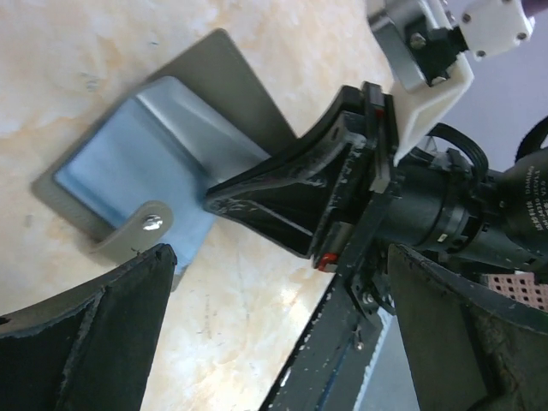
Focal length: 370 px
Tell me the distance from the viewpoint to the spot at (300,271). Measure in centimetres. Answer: about 35.5 cm
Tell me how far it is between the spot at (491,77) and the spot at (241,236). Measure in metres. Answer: about 0.511 m
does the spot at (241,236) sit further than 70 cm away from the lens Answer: no
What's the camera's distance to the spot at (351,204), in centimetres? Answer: about 20.0 cm
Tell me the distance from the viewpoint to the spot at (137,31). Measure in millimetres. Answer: about 244 mm
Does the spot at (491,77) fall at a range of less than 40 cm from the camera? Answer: no
